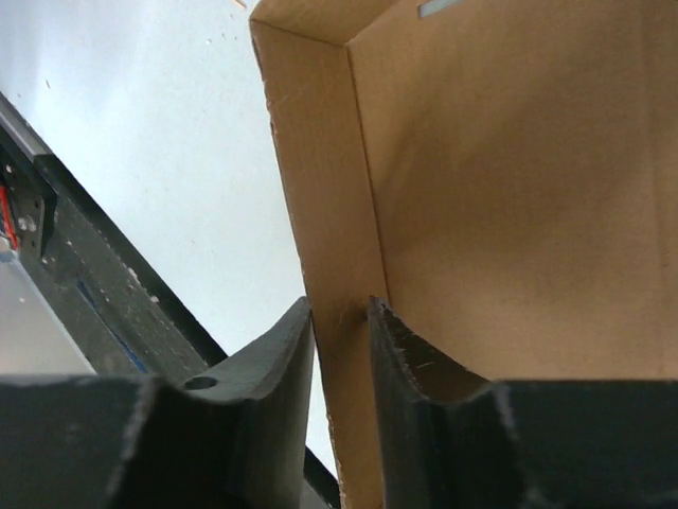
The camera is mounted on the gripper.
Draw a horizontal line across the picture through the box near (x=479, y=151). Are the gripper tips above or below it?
In the picture, the gripper tips are below the box near (x=479, y=151).
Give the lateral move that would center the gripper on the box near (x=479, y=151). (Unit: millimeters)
Looks like 49mm to the right.
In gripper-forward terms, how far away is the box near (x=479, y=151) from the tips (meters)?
Looks like 0.031m.
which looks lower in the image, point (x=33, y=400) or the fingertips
Point (x=33, y=400) is lower in the image.
